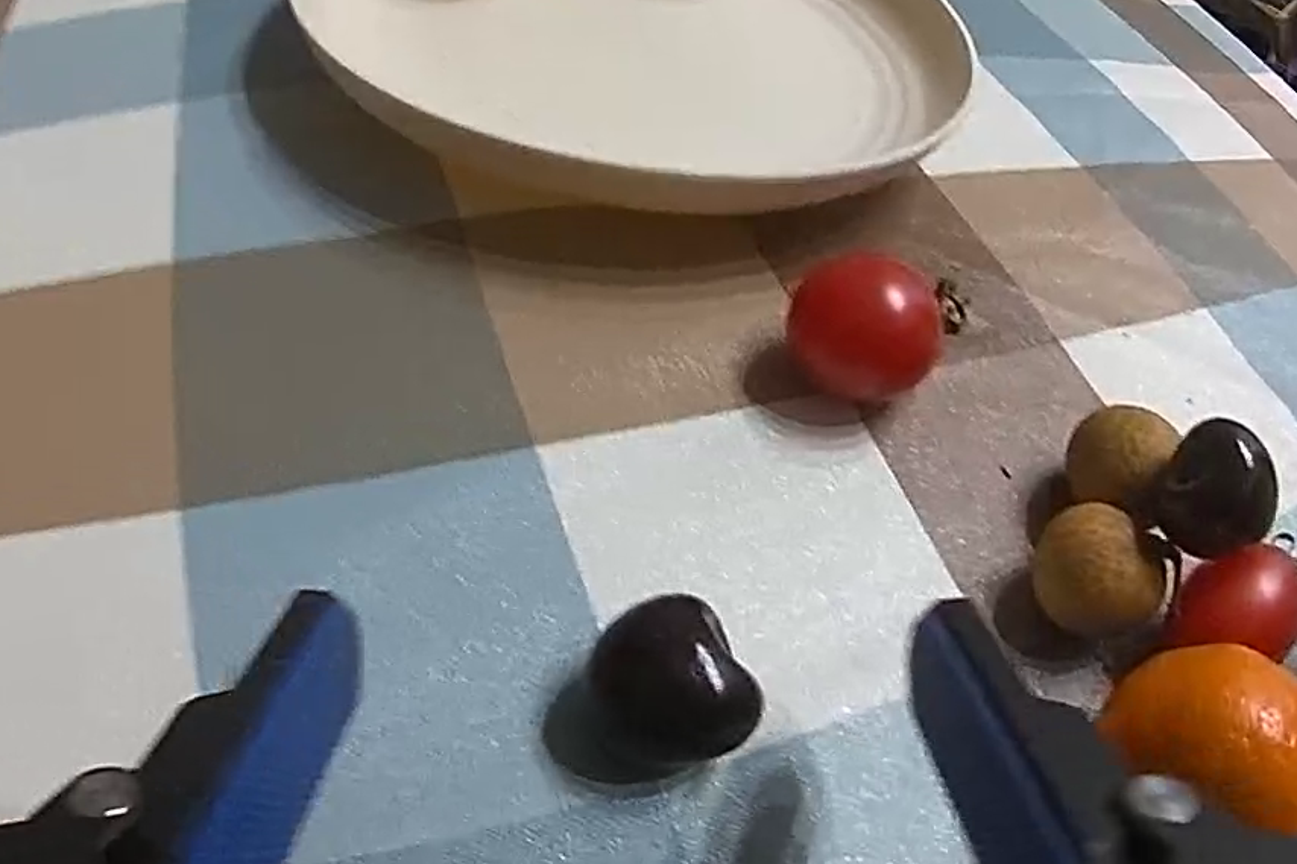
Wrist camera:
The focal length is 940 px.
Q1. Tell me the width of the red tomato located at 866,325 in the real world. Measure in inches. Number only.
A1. 1.2

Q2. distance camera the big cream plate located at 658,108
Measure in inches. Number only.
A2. 9.7

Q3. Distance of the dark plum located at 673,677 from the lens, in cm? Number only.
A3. 12.4

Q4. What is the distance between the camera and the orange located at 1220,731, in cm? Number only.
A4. 10.9

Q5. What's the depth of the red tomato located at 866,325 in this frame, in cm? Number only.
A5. 17.3

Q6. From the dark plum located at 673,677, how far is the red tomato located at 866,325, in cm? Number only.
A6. 8.0

